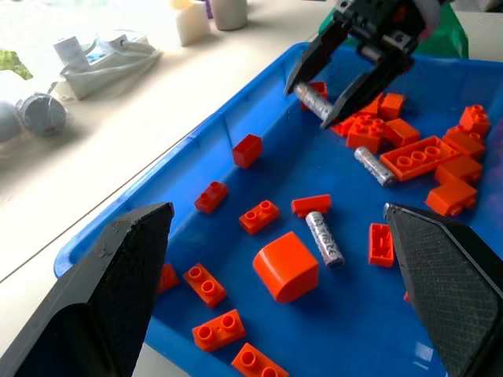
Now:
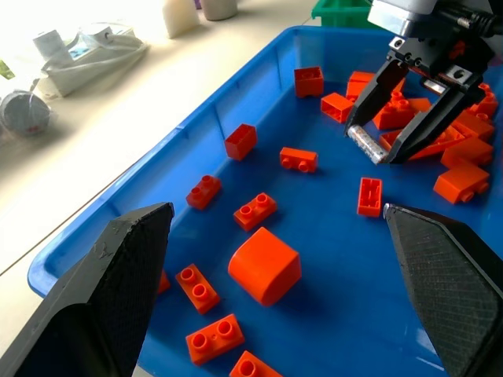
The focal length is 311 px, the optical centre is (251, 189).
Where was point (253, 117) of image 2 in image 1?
[259, 128]
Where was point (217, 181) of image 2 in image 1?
[224, 187]
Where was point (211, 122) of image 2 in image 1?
[221, 132]
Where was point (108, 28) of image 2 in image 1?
[124, 36]
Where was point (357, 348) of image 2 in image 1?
[348, 345]
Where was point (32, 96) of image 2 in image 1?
[51, 100]
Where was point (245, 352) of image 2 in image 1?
[246, 344]
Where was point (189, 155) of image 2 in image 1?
[199, 162]
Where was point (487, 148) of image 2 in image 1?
[477, 166]
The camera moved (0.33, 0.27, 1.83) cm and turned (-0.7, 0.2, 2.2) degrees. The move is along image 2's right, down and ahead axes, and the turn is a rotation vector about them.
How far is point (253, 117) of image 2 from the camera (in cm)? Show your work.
Match in image 1: (259, 128)
Lens distortion: small
With the camera's turn undone = (259, 128) rotated by (0.7, -0.2, -2.2) degrees = (256, 124)
Parallax in y = 124 − 117 = 7 px, too small to triangulate
Depth by eye ≈ 30.9 cm
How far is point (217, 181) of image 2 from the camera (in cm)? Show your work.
Match in image 1: (224, 187)
Lens distortion: small
With the camera's turn undone = (224, 187) rotated by (0.7, -0.2, -2.2) degrees = (223, 184)
Parallax in x = 223 − 217 = 6 px, too small to triangulate
Depth by eye ≈ 25.7 cm
